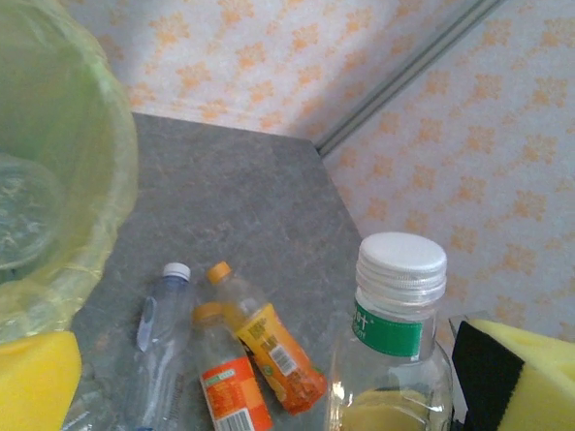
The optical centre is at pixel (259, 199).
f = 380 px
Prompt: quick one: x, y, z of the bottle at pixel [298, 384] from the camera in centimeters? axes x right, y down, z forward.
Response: [4.5, 22.0, 44.9]

